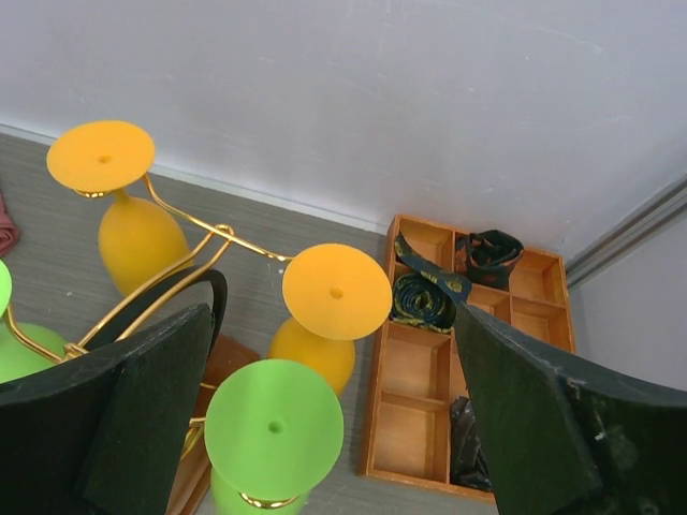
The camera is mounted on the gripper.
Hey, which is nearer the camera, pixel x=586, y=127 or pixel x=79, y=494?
Closer: pixel x=79, y=494
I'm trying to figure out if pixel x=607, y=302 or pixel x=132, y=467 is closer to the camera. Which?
Pretty sure it's pixel x=132, y=467.
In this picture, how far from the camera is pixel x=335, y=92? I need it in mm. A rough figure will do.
Roughly 485 mm.
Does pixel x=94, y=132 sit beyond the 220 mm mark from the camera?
Yep.
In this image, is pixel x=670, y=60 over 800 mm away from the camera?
Nope.
